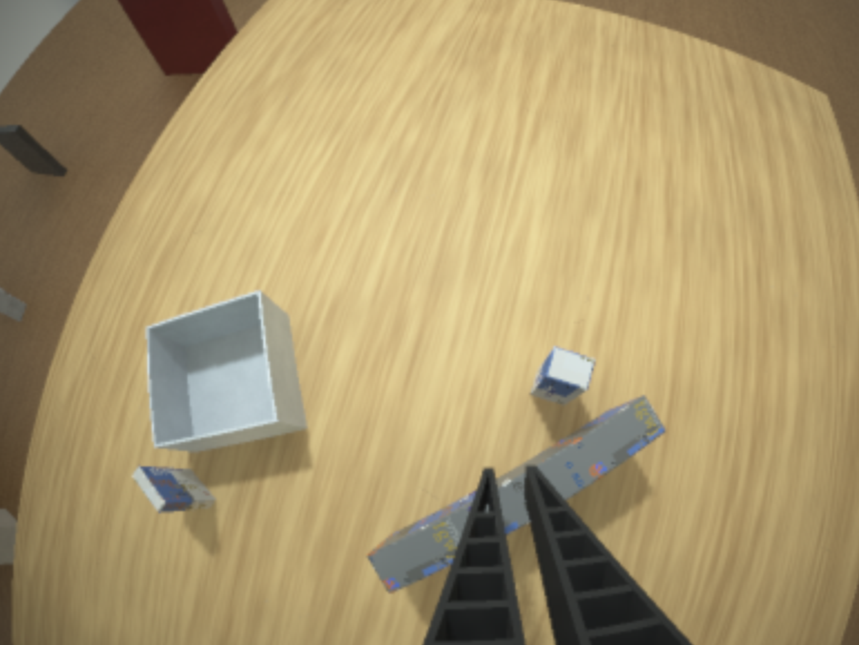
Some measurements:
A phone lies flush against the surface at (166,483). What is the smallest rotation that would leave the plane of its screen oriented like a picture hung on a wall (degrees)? Around 1°.
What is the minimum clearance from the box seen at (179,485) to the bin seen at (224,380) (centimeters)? Around 1.1 cm.
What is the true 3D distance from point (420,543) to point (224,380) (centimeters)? Around 15.8 cm.
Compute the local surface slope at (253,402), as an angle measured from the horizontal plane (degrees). Around 0°.
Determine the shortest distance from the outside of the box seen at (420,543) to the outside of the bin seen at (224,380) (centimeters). Around 7.3 cm.
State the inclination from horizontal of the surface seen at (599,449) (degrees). Around 0°.
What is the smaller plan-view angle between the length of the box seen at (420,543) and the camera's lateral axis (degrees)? Around 28°.
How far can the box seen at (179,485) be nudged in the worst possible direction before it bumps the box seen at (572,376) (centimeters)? Around 19.2 cm.
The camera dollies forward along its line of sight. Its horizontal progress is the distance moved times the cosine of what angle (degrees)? Around 71°.
